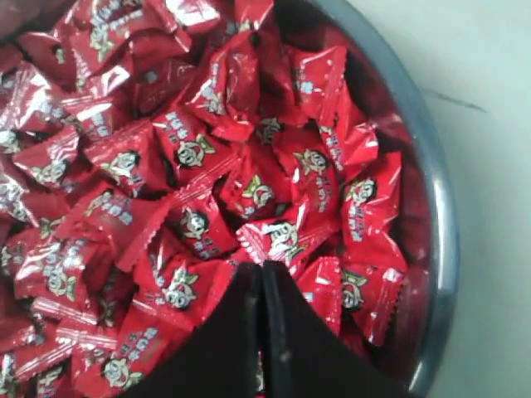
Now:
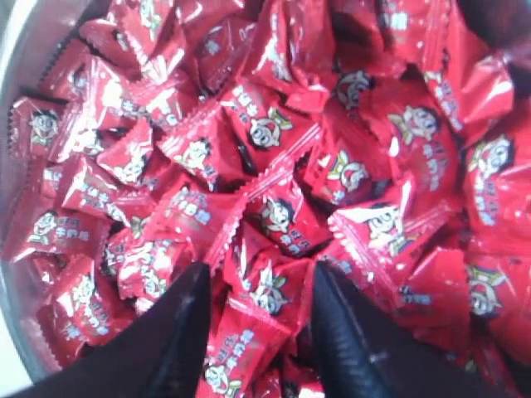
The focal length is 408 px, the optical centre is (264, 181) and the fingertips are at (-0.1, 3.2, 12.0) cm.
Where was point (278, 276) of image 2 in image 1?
[191, 273]
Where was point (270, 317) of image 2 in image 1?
[176, 314]
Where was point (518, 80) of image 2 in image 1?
[381, 140]
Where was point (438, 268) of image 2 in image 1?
[321, 271]
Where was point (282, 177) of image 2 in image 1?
[202, 192]
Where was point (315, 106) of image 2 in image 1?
[240, 137]
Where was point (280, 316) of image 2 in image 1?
[187, 311]
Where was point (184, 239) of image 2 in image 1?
[104, 237]
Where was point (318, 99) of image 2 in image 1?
[243, 132]
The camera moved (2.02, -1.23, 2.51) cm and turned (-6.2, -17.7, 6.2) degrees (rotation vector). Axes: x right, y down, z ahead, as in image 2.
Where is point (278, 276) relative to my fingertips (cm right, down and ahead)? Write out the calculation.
Same point in image 1: (191, 273)
Lens distortion: small
With the camera's turn undone = (191, 273) rotated by (6.2, 17.7, -6.2) degrees = (326, 227)
Parallax in y = 227 - 276 = -49 px
Pixels from centre = 227 - 181 = 46 px
Depth = (focal length · move down - pixels from centre · move ahead) / parallax = (408 · (-1.23) - 46 · 2.51) / (-49) = (-501.84 - 115.46) / (-49) = -617.3 / (-49) = 12.6 cm
Right of the camera = (x - centre x) · depth / focal length = (278 - 264) · 12.6 / 408 = 0.4 cm
Down from the camera = (y - centre y) · depth / focal length = (276 - 181) · 12.6 / 408 = 2.9 cm
Offset = (right, down, depth) - fingertips = (0.4, 2.9, 12.6) - (-0.1, 3.2, 12.0) = (0.5, -0.3, 0.6) cm
Between the fingers? maybe
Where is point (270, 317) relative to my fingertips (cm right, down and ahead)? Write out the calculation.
Same point in image 1: (176, 314)
Lens distortion: small
With the camera's turn undone = (176, 314) rotated by (6.2, 17.7, -6.2) degrees = (316, 267)
Parallax in y = 267 - 317 = -50 px
Pixels from centre = 267 - 181 = 86 px
Depth = (focal length · move down - pixels from centre · move ahead) / parallax = (408 · (-1.23) - 86 · 2.51) / (-50) = (-501.84 - 215.86) / (-50) = -717.7 / (-50) = 14.4 cm
Right of the camera = (x - centre x) · depth / focal length = (270 - 264) · 14.4 / 408 = 0.2 cm
Down from the camera = (y - centre y) · depth / focal length = (317 - 181) · 14.4 / 408 = 4.8 cm
Offset = (right, down, depth) - fingertips = (0.2, 4.8, 14.4) - (-0.1, 3.2, 12.0) = (0.3, 1.6, 2.4) cm
Between the fingers? no
